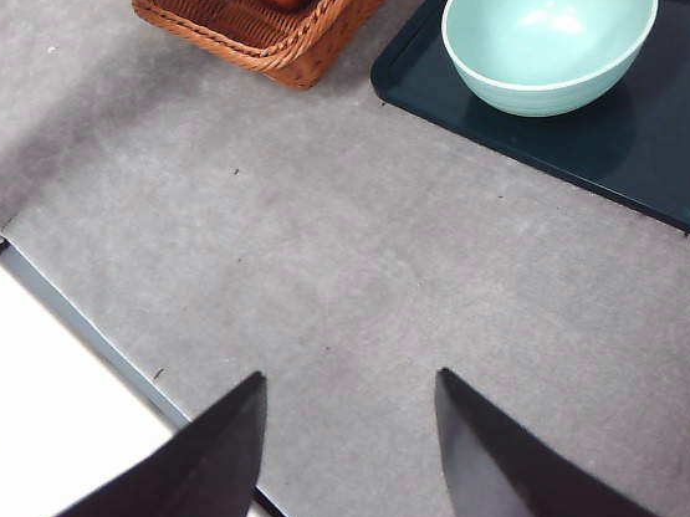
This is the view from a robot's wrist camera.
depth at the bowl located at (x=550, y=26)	38.4 centimetres
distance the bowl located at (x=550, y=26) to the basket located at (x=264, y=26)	23.3 centimetres
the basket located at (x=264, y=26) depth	47.9 centimetres
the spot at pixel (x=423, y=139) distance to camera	39.1 centimetres
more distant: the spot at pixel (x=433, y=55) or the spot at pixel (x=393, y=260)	the spot at pixel (x=433, y=55)
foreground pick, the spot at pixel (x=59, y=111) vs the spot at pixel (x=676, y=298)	the spot at pixel (x=676, y=298)
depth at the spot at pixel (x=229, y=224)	40.9 centimetres
